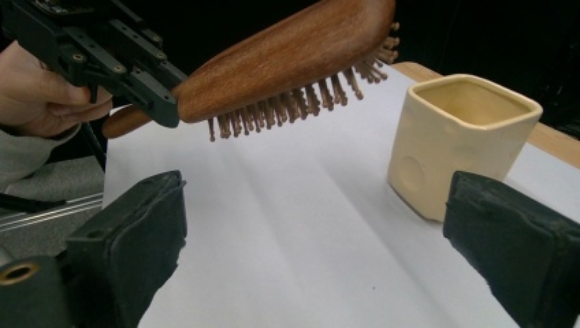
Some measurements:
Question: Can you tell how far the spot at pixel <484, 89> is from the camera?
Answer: 10.5 in

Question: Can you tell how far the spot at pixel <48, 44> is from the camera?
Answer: 7.3 in

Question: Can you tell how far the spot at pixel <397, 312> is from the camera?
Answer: 8.6 in

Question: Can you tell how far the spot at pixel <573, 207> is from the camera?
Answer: 11.5 in

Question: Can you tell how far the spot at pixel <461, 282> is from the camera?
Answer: 9.3 in

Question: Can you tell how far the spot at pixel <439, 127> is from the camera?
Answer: 9.0 in

